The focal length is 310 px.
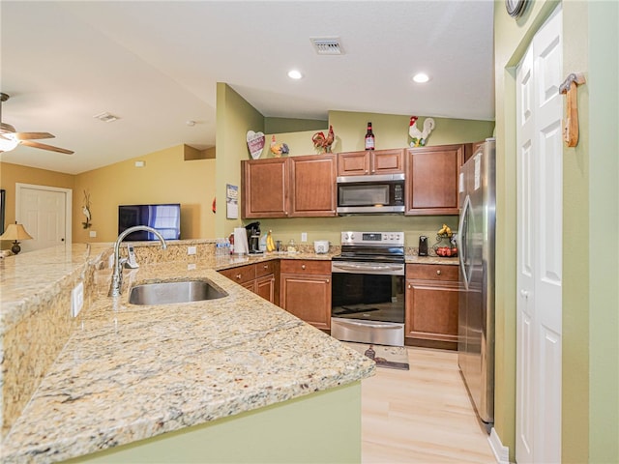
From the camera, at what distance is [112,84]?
142 inches

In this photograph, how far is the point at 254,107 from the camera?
4.09 meters

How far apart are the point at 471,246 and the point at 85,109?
4787 millimetres

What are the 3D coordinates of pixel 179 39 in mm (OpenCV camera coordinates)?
(-1113, -1651, 2670)

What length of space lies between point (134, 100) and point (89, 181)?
3.52 meters

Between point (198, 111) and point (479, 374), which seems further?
point (198, 111)

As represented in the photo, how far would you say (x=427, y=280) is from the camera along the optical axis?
9.78 feet

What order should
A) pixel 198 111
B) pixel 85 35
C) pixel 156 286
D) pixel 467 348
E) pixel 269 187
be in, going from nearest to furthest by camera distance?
1. pixel 156 286
2. pixel 467 348
3. pixel 85 35
4. pixel 269 187
5. pixel 198 111

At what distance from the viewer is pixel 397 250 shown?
3529mm

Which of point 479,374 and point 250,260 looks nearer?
point 479,374

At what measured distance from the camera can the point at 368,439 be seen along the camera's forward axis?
1.76 metres

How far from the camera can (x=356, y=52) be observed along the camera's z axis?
94.0 inches

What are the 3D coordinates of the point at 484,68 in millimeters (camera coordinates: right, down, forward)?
(1337, -1255, 2389)

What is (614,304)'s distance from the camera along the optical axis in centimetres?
82

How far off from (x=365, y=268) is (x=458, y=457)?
67.7 inches

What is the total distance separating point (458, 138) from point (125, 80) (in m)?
3.81

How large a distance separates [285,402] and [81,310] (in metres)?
0.78

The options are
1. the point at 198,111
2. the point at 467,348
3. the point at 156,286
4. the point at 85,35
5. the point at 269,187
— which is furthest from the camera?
the point at 198,111

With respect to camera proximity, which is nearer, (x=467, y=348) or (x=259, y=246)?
(x=467, y=348)

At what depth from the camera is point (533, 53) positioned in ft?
4.32

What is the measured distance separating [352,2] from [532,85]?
3.82 ft

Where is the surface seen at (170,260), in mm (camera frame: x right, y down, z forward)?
(-1259, 259, 2830)

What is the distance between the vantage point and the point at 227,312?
3.59 feet
